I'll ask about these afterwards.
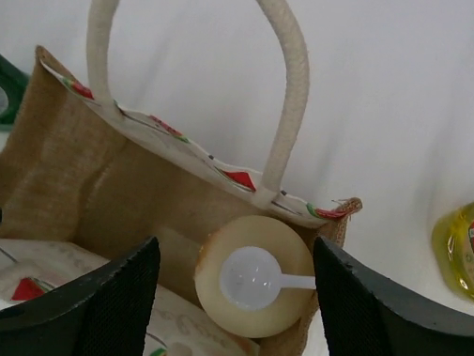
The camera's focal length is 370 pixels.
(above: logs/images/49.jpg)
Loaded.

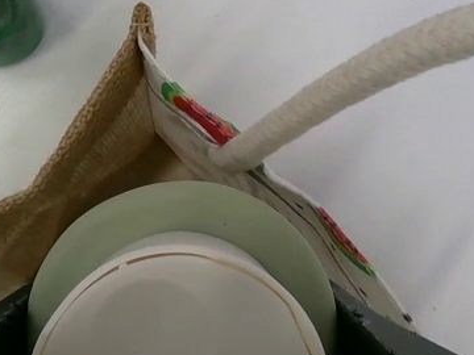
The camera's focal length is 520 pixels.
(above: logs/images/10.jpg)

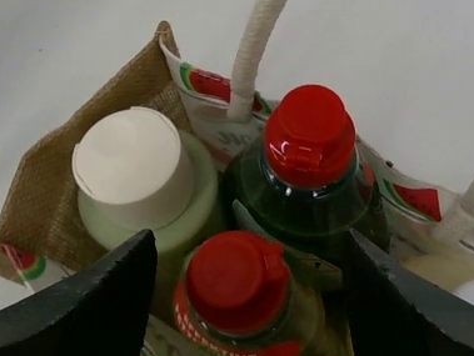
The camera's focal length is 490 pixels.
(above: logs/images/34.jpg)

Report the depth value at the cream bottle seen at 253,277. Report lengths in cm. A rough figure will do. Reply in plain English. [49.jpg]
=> The camera is 17 cm from the cream bottle seen at 253,277.
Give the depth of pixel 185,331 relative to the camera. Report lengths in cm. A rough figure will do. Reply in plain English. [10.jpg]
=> 8 cm from the camera.
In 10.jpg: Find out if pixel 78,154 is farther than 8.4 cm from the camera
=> yes
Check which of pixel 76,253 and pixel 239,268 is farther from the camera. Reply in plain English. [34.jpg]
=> I'd go with pixel 76,253.
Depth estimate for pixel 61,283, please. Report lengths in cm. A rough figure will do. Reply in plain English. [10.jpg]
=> 10 cm or so.
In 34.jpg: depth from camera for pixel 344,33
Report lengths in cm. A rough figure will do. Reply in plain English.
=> About 41 cm from the camera.
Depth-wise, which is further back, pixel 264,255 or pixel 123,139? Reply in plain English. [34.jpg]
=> The farther one is pixel 123,139.
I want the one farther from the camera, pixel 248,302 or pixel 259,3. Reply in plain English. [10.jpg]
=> I'd go with pixel 259,3.
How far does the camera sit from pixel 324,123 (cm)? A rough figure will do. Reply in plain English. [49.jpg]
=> That's 37 cm.
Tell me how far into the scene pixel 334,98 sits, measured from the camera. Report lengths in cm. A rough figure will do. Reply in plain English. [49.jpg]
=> Depth: 37 cm.
